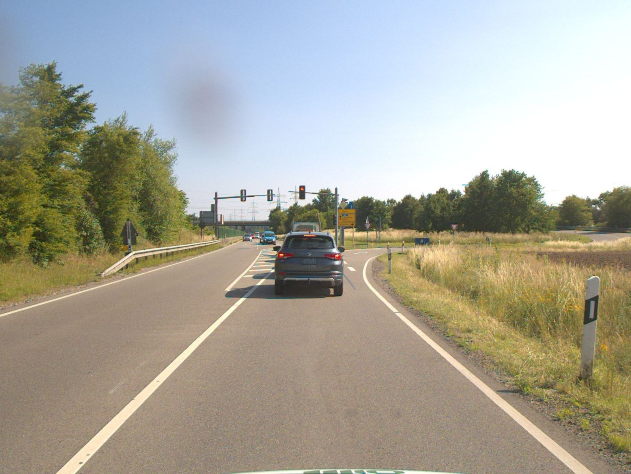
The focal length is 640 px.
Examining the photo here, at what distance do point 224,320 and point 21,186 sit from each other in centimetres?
1396

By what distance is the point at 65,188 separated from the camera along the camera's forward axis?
25409 mm

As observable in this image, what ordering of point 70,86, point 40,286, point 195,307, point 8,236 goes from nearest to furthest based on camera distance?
point 195,307, point 40,286, point 8,236, point 70,86

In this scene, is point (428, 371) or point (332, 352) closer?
point (428, 371)

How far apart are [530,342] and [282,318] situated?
173 inches

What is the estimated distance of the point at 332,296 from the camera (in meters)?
16.1

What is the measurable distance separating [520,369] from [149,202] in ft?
136

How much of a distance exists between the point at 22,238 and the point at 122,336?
14.0 m

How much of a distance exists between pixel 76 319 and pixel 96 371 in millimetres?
4668

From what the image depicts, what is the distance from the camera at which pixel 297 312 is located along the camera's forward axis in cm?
1267

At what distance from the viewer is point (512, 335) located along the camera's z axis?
1037 centimetres

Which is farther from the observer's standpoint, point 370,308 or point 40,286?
point 40,286

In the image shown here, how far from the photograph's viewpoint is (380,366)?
7491 millimetres

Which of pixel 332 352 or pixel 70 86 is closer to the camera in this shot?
pixel 332 352

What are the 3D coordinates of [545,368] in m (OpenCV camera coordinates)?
(2.63, 1.43, 7.28)

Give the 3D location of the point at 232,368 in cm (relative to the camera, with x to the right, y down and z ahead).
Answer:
(-94, 143, 728)

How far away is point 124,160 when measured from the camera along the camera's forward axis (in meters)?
33.6

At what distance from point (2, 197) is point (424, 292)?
14.1 m

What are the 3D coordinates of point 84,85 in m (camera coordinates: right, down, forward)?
(-9.24, -5.75, 25.48)

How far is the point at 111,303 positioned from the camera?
14.0 m

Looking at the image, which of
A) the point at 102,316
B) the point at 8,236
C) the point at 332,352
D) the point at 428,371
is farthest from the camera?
the point at 8,236

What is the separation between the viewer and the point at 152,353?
8.15 meters

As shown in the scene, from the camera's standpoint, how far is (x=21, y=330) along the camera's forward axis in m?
9.97
